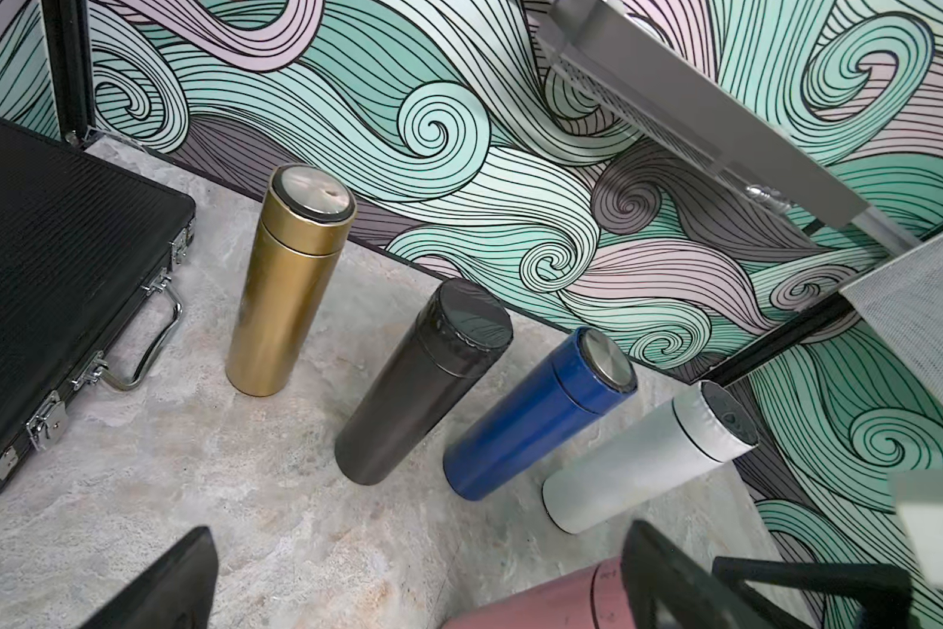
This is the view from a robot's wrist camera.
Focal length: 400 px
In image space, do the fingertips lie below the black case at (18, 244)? yes
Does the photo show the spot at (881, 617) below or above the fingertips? below
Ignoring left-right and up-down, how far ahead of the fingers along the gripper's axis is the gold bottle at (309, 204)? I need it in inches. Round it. 8 in
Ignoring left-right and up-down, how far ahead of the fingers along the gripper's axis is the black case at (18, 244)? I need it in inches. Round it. 10 in
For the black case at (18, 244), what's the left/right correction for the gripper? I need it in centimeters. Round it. left 33 cm
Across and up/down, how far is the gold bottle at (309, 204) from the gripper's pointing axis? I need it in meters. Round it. left 0.08 m, up 0.02 m
